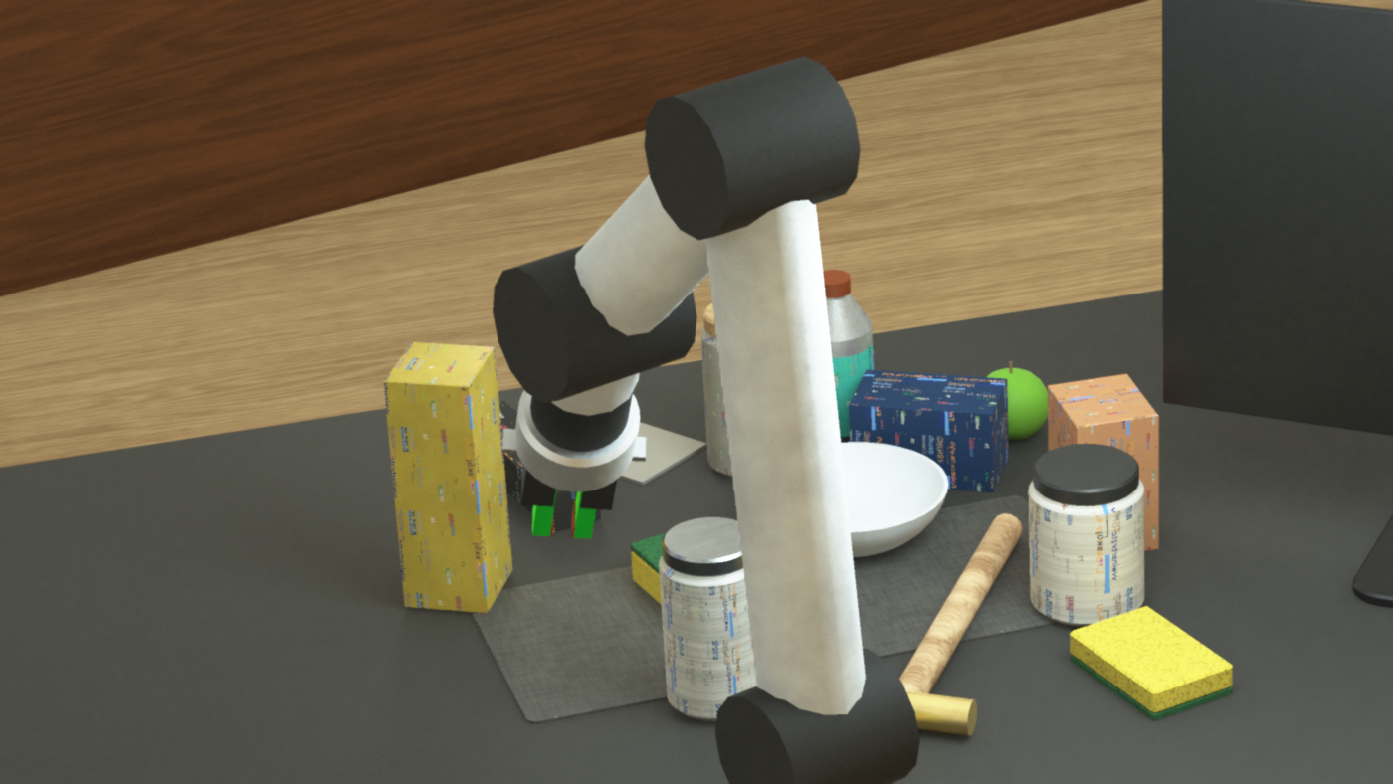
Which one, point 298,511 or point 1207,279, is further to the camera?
point 298,511

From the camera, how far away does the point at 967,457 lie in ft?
11.25

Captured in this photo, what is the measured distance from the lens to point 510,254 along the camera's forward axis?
606.6cm

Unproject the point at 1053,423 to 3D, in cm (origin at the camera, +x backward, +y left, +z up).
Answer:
(-333.9, -28.7, -2.5)

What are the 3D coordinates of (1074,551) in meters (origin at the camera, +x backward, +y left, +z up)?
(-3.189, -0.291, -0.123)

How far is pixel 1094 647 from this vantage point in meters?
3.15

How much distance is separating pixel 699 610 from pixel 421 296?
9.561 ft

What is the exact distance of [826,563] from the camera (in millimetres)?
2690

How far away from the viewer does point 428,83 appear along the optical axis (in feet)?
20.49

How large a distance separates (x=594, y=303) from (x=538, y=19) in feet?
11.95

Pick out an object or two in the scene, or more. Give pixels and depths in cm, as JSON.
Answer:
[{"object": "sponge", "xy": [1150, 663], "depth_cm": 312.1}]

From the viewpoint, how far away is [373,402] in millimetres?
5642

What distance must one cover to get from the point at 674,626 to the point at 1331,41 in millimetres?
665

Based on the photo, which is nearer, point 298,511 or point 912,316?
point 298,511

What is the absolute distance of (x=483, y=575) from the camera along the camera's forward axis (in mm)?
3277

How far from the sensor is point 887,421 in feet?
11.27

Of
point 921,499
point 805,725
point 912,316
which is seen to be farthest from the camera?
point 912,316

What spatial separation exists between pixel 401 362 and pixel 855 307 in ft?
1.44
